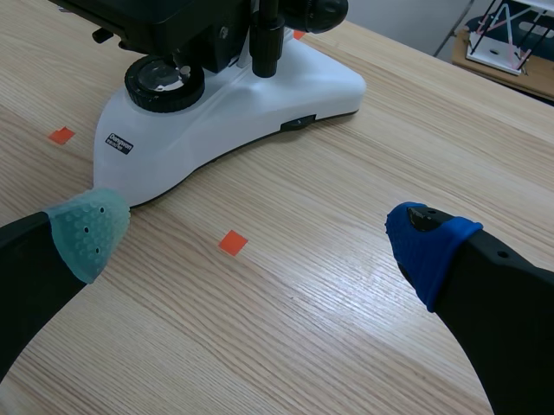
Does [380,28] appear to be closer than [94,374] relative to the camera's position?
No

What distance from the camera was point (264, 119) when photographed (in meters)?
0.333

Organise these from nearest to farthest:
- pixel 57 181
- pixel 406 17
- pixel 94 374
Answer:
pixel 94 374 → pixel 57 181 → pixel 406 17

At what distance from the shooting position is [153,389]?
23.6 centimetres

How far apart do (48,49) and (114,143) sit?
243 mm

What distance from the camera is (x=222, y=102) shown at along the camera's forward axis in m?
0.302

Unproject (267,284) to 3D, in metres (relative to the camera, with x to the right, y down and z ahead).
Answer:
(-0.013, 0.066, 0.284)

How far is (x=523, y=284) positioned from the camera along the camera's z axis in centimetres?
6.8

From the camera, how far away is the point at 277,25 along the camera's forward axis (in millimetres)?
261

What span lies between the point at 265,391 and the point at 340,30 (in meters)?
0.483

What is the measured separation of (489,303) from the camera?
0.251ft

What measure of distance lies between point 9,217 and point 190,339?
0.637 feet

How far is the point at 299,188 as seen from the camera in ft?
1.114

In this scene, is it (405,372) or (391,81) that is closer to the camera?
(405,372)

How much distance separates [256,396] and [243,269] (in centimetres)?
9.7

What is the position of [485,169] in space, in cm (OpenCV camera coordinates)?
(23.0, -4.2, 38.2)

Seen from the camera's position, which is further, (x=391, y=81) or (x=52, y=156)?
(x=391, y=81)

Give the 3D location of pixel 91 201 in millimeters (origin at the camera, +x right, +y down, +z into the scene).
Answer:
(-56, -1, 99)

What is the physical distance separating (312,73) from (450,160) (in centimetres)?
18.4

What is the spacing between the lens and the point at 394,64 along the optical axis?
46.9 cm

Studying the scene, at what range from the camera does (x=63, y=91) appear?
0.373m

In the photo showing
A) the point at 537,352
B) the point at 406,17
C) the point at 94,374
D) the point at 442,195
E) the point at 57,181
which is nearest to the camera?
the point at 537,352

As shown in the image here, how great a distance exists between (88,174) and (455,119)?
42.1cm
